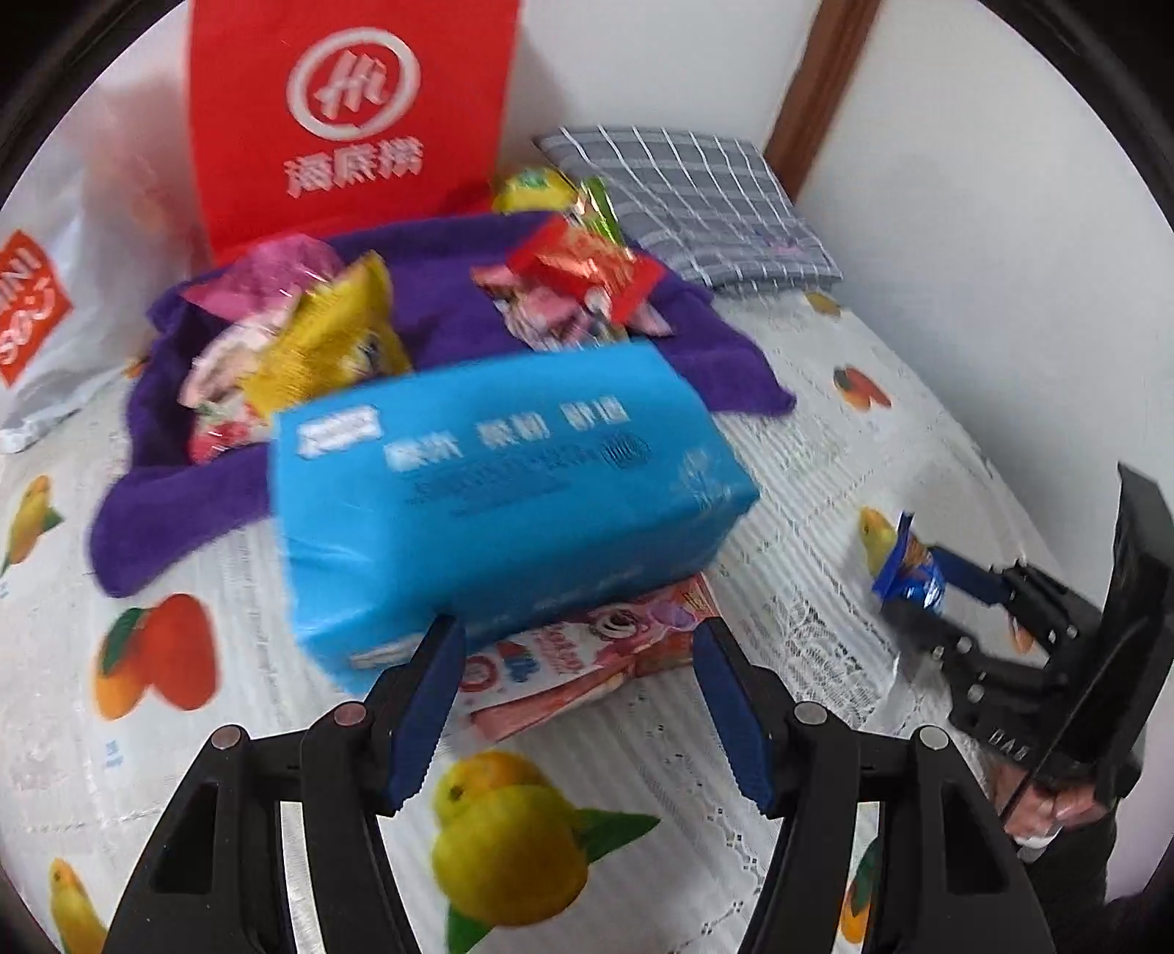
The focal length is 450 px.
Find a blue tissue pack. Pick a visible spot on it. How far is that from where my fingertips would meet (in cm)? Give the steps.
Where the fingertips would meet: at (578, 627), depth ≈ 13.1 cm
Blue tissue pack: at (507, 494), depth ≈ 12.3 cm
Ahead = object depth - fingertip depth = 12.3 - 13.1 = -0.8 cm
Right of the fingertips ≈ -1.9 cm
Down from the fingertips ≈ -3.9 cm
Straight-line distance = √(ahead² + right² + down²) = √((-0.8)² + (-1.9)² + (-3.9)²) = 4.4 cm
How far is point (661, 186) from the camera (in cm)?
36.2
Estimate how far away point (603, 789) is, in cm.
13.4
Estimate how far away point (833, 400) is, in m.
0.29
